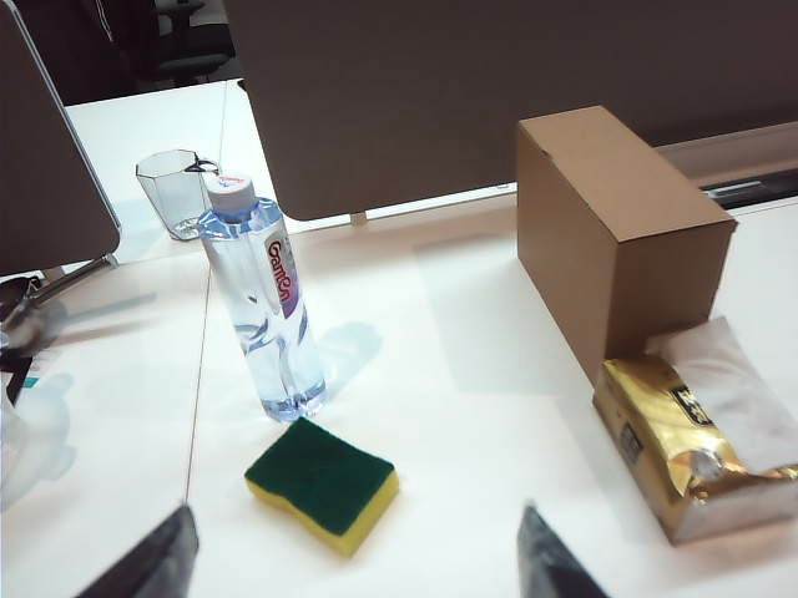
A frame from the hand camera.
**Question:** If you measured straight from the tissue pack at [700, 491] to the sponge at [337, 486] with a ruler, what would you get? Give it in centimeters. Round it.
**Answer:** 26 centimeters

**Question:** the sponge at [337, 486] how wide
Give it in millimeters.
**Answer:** 67 millimeters

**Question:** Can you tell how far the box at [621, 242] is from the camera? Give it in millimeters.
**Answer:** 411 millimeters

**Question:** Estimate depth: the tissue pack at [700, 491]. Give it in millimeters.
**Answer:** 379 millimeters

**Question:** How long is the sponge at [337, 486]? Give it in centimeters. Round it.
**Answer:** 11 centimeters

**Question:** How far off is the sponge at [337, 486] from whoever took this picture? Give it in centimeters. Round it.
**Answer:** 44 centimeters

